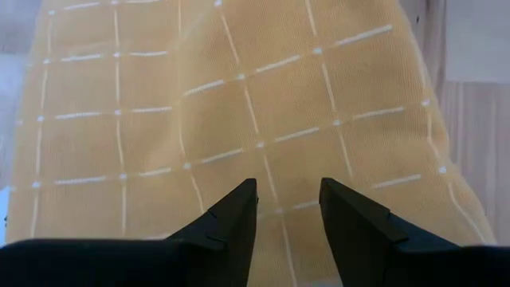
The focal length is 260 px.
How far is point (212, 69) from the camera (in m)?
0.15
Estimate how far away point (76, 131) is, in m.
0.17
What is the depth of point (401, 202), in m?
0.12
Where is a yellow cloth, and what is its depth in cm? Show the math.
Position in the image: (194, 95)
Edges: (17, 143), (448, 143)
Size in pixels = 448 − 17 = 431 px
Real size ≈ 25.9 cm
Distance from the camera = focal length × real size / size in pixels = 260 × 25.9 / 431 = 15.6 cm
